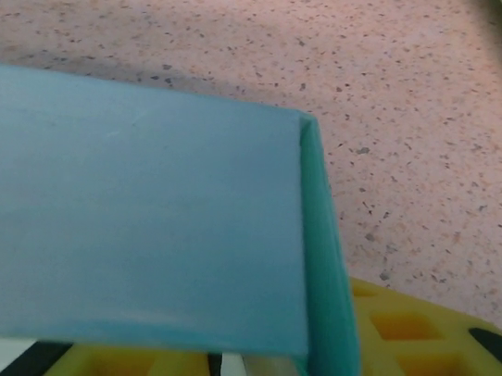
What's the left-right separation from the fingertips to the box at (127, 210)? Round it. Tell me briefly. It comes to 3cm to the left.
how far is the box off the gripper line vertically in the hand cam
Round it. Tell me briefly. 3cm up.
